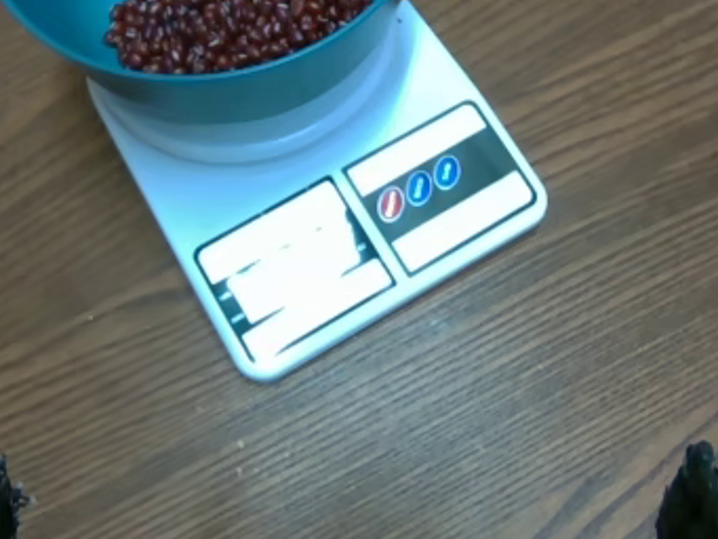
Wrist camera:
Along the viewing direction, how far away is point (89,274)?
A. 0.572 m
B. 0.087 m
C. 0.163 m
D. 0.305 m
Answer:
D.
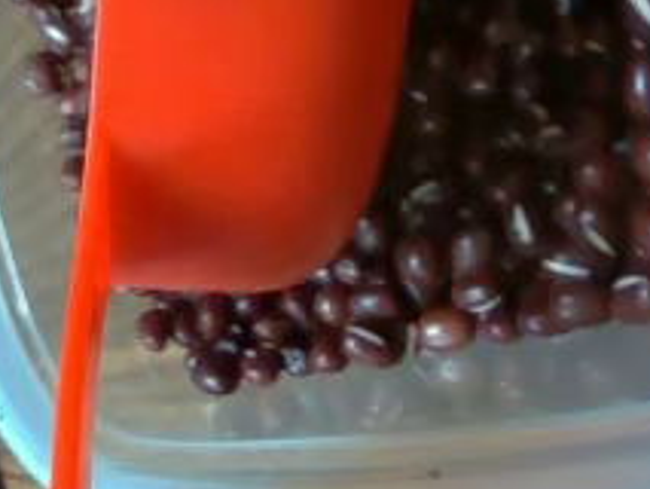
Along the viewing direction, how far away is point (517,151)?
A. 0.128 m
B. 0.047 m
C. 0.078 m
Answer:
A.
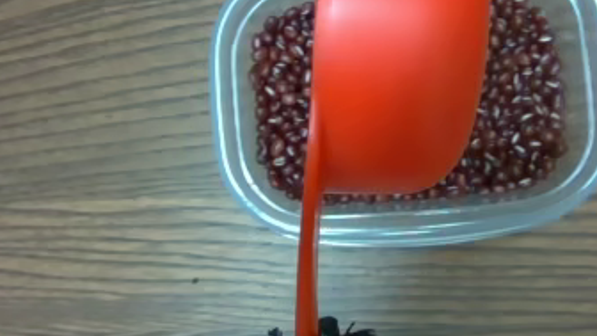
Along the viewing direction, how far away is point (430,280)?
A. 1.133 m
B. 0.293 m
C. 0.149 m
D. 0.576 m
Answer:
B.
